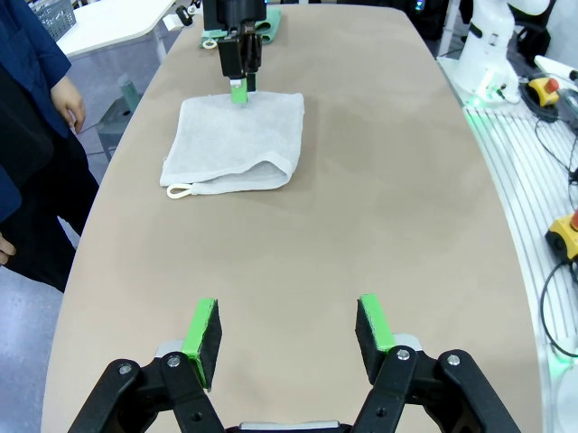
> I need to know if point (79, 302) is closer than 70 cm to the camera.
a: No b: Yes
b
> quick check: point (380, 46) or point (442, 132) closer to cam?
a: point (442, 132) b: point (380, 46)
a
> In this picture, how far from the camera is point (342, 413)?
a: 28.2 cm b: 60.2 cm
a
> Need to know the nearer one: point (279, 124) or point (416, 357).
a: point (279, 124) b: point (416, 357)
b
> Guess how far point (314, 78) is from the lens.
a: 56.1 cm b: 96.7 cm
a
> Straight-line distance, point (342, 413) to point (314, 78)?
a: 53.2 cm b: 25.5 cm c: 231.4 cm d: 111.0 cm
a
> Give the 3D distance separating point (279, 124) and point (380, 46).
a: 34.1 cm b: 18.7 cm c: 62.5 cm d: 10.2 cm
a
